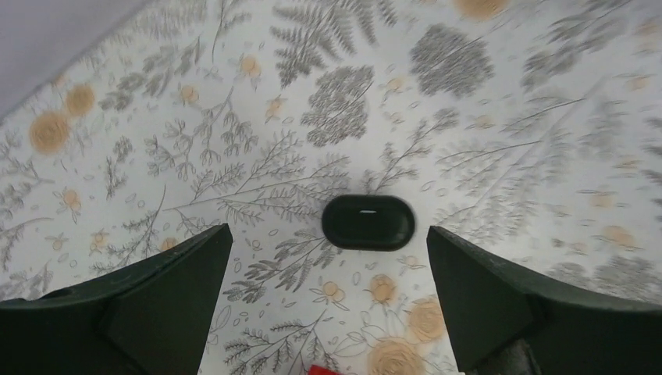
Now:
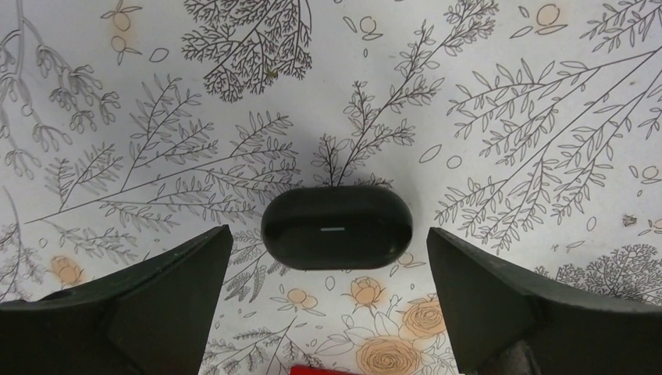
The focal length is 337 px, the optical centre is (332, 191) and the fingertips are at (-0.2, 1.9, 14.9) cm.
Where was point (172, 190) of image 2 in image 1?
[267, 195]
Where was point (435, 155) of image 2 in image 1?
[430, 187]
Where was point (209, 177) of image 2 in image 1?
[294, 189]
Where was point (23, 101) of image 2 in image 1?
[205, 136]
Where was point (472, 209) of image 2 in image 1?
[455, 225]
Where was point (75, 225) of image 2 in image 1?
[194, 215]
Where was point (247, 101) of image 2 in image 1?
[327, 147]
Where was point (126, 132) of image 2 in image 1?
[254, 157]
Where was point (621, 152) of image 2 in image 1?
[539, 194]
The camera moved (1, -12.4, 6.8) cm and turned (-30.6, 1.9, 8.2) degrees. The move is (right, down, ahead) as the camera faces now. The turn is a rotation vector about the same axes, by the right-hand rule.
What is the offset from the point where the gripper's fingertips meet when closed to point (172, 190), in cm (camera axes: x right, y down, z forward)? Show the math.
In image 1: (267, 195)
Lens distortion: small
With the camera's turn undone = (267, 195) rotated by (30.6, -1.9, -8.2) degrees = (232, 10)
Disparity in y = 10 - 190 = -180 px
Pixels from centre = 10 - 191 = -181 px
Depth = (focal length * move down - pixels from centre * move ahead) / disparity = (337 * (-12.4) - (-181) * 6.8) / (-180) = (-4178.8 - (-1230.8)) / (-180) = -2948 / (-180) = 16.4 cm
Right of the camera = (x - centre x) * depth / focal length = (172 - 332) * 16.4 / 337 = -7.8 cm
Down from the camera = (y - centre y) * depth / focal length = (190 - 191) * 16.4 / 337 = 0.0 cm
From the fingertips = (right, down, depth) - fingertips = (-7.8, 0.0, 16.4) - (-0.2, 1.9, 14.9) = (-7.6, -1.9, 1.5) cm
Would closing now pinch that exact spot? no
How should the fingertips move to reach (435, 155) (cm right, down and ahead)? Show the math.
In image 1: (430, 187)
Lens distortion: small
With the camera's turn undone = (430, 187) rotated by (30.6, -1.9, -8.2) degrees = (418, -29)
Disparity in y = -29 - 155 = -184 px
Pixels from centre = -29 - 191 = -220 px
Depth = (focal length * move down - pixels from centre * move ahead) / disparity = (337 * (-12.4) - (-220) * 6.8) / (-184) = (-4178.8 - (-1496)) / (-184) = -2682.8 / (-184) = 14.6 cm
Right of the camera = (x - centre x) * depth / focal length = (435 - 332) * 14.6 / 337 = 4.5 cm
Down from the camera = (y - centre y) * depth / focal length = (155 - 191) * 14.6 / 337 = -1.6 cm
From the fingertips = (right, down, depth) - fingertips = (4.5, -1.6, 14.6) - (-0.2, 1.9, 14.9) = (4.7, -3.5, -0.3) cm
Would closing now pinch that exact spot? no
